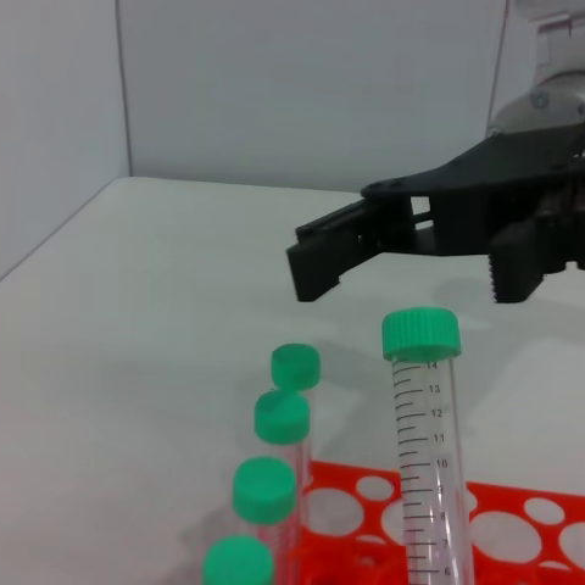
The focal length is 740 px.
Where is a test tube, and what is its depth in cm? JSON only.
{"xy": [238, 560], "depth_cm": 21.5}
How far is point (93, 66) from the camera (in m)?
0.719
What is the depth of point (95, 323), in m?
0.553
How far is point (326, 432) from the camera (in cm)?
44.9
